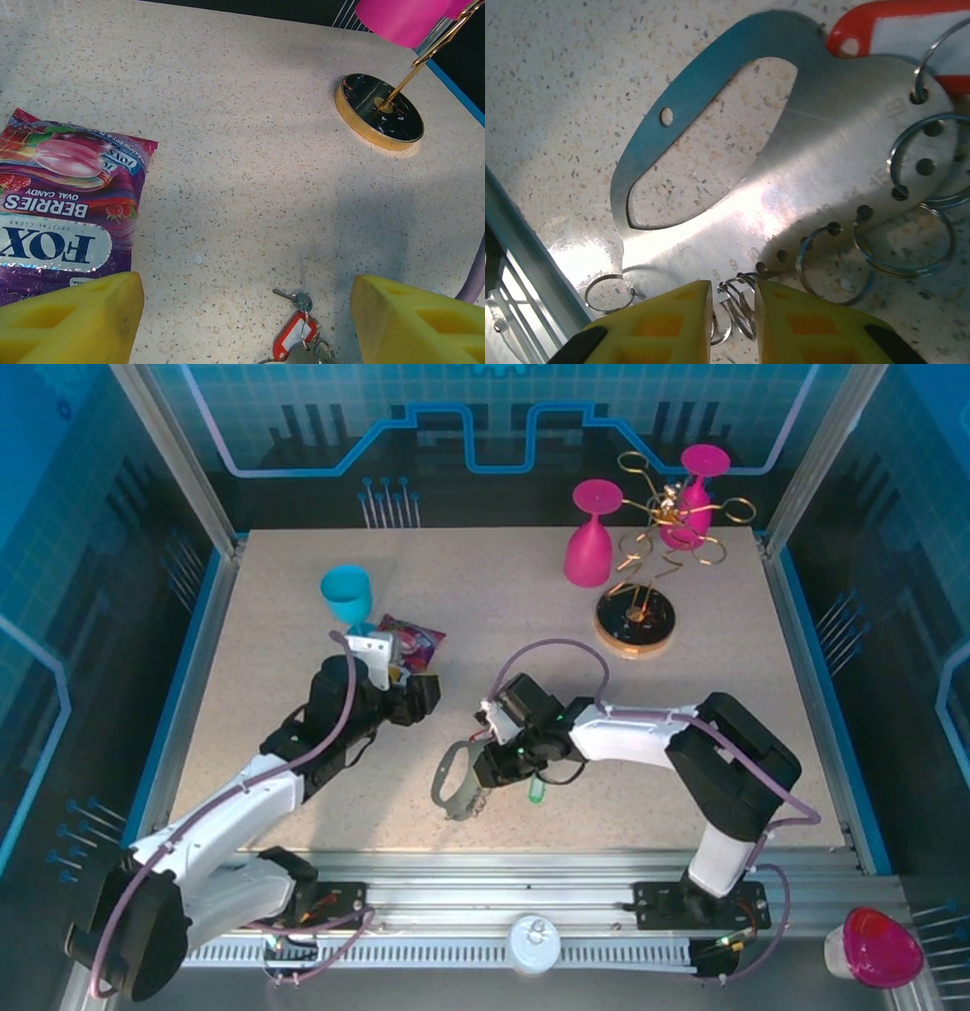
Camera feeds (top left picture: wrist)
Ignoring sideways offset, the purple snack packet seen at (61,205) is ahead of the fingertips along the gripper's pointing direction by 118mm.
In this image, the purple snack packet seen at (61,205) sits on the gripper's left.
